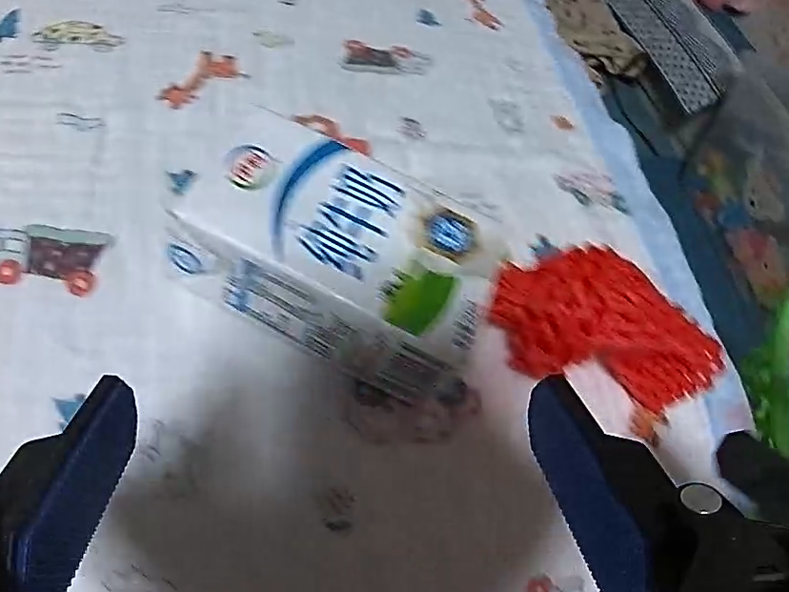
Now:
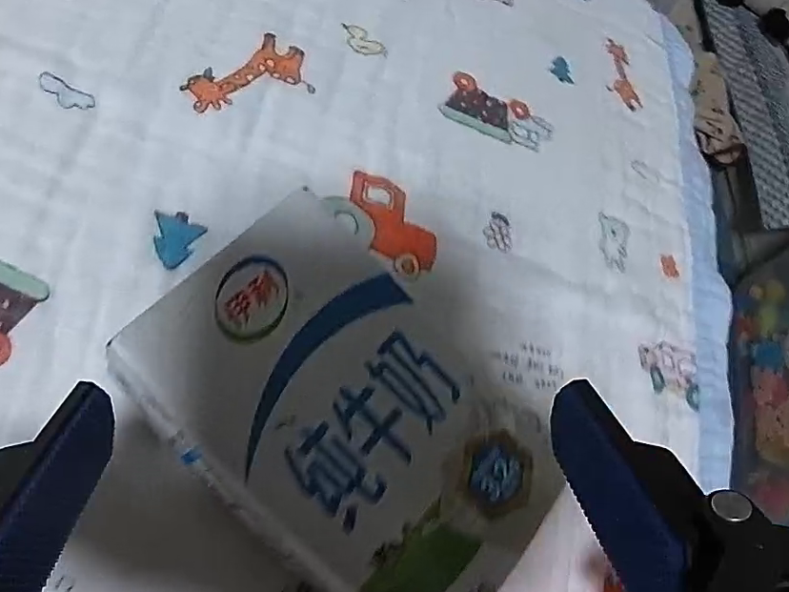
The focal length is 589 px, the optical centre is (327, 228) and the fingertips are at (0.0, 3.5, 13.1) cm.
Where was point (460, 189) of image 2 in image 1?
[375, 110]
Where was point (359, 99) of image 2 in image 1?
[283, 75]
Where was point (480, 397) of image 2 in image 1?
[420, 192]
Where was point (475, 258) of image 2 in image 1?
[401, 148]
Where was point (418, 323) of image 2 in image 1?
[361, 162]
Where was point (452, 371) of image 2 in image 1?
[394, 181]
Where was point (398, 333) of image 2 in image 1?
[349, 167]
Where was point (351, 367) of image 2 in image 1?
[325, 190]
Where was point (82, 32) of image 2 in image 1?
[77, 85]
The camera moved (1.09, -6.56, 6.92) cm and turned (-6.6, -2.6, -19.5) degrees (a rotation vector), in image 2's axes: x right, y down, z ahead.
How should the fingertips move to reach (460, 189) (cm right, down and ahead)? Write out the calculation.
Match in image 1: (375, 110)
Lens distortion: small
Without the rotation = (375, 110) rotated by (6.6, 2.6, 19.5) degrees = (453, 66)
Parallax in y = 66 - 189 = -123 px
Pixels from centre = 66 - 228 = -162 px
Depth = (focal length · move down - pixels from centre · move ahead) / parallax = (589 · (-6.56) - (-162) · 6.92) / (-123) = (-3863.84 - (-1121.04)) / (-123) = -2742.8 / (-123) = 22.3 cm
Right of the camera = (x - centre x) · depth / focal length = (460 - 327) · 22.3 / 589 = 5.0 cm
Down from the camera = (y - centre y) · depth / focal length = (189 - 228) · 22.3 / 589 = -1.5 cm
Offset = (right, down, depth) - fingertips = (5.0, -1.5, 22.3) - (0.0, 3.5, 13.1) = (5.0, -5.0, 9.2) cm
Between the fingers? no
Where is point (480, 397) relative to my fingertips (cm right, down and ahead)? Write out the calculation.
Match in image 1: (420, 192)
Lens distortion: small
Without the rotation = (420, 192) rotated by (6.6, 2.6, 19.5) degrees = (467, 162)
Parallax in y = 162 - 397 = -235 px
Pixels from centre = 162 - 228 = -66 px
Depth = (focal length · move down - pixels from centre · move ahead) / parallax = (589 · (-6.56) - (-66) · 6.92) / (-235) = (-3863.84 - (-456.72)) / (-235) = -3407.12 / (-235) = 14.5 cm
Right of the camera ≈ 4.0 cm
Down from the camera ≈ 4.4 cm
Offset = (right, down, depth) - fingertips = (4.0, 4.4, 14.5) - (0.0, 3.5, 13.1) = (4.0, 0.9, 1.4) cm
Between the fingers? maybe
